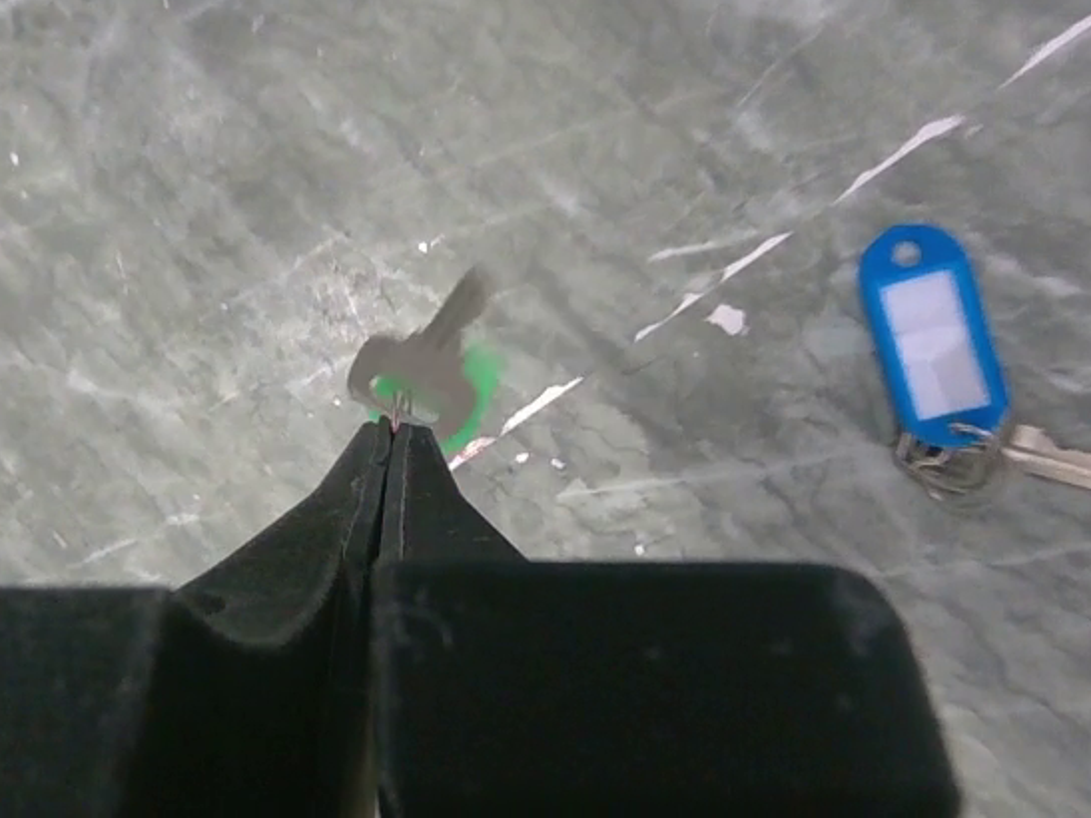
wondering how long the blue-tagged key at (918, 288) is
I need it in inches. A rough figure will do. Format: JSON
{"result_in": 2}
